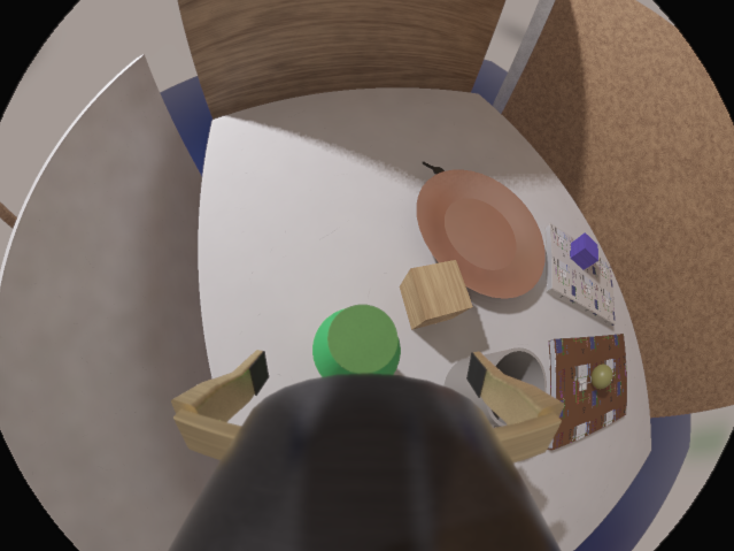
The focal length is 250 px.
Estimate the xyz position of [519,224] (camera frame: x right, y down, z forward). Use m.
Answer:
(0.255, -0.084, 0.353)

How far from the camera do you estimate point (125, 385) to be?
162mm

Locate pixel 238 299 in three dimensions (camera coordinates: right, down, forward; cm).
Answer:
(-15.9, 3.0, 27.6)

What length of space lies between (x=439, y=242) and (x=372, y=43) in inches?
20.85

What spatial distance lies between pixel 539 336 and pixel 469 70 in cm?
75.4

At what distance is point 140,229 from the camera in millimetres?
263

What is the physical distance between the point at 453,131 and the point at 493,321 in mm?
404

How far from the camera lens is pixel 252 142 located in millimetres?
388

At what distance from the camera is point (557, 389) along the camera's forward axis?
249 mm

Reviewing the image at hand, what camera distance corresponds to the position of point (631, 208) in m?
0.357

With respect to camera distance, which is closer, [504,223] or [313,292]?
[313,292]

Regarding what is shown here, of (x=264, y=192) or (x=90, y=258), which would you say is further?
(x=264, y=192)

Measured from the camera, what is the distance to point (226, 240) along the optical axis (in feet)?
1.001

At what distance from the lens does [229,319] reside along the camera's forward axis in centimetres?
26.6

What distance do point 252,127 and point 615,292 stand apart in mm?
848

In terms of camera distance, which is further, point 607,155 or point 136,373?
point 607,155

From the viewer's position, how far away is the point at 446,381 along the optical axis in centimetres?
25.7
